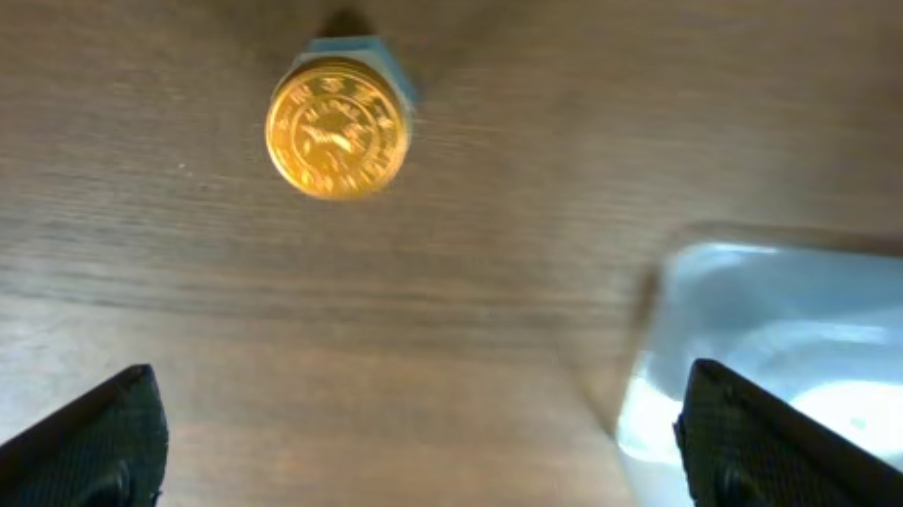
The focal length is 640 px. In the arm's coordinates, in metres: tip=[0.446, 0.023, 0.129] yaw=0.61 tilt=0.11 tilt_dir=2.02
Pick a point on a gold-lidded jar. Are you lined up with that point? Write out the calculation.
Gold-lidded jar: at (341, 100)
Going straight down, the gripper lands at: (421, 133)
Gap right in the picture ≈ -0.021 m
Gap up in the picture ≈ 0.023 m
Picture right, in the arm's axes = (cos(yaw), sin(yaw)) = (cos(0.61), sin(0.61)) = (0.820, 0.573)
Picture up, in the arm's axes = (-sin(yaw), cos(yaw)) = (-0.573, 0.820)
Move = gap right * picture right + gap up * picture up = -0.021 * (0.820, 0.573) + 0.023 * (-0.573, 0.820) = (-0.030, 0.007) m
Target = tip + move = (0.446, 0.023) + (-0.030, 0.007) = (0.416, 0.030) m
Length of the move = sqrt((-0.030)^2 + 0.007^2) = 0.031 m
Lined up (within 0.02 m)? 0.031 >= 0.02, so no
